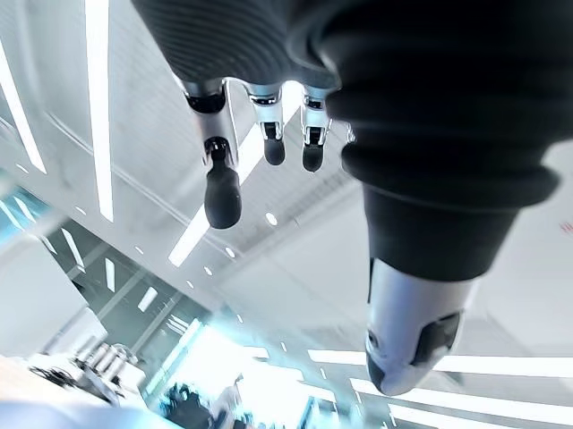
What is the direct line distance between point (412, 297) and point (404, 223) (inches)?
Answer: The distance separating point (412, 297) and point (404, 223) is roughly 0.8 in.
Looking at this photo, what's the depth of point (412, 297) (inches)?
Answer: In this image, the depth of point (412, 297) is roughly 3.0 in.
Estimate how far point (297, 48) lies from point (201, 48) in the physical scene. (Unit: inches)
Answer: The real-world distance between point (201, 48) and point (297, 48) is approximately 1.1 in.
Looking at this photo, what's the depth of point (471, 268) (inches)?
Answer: Point (471, 268) is at a depth of 2.7 in.
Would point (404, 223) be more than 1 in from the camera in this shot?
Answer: yep
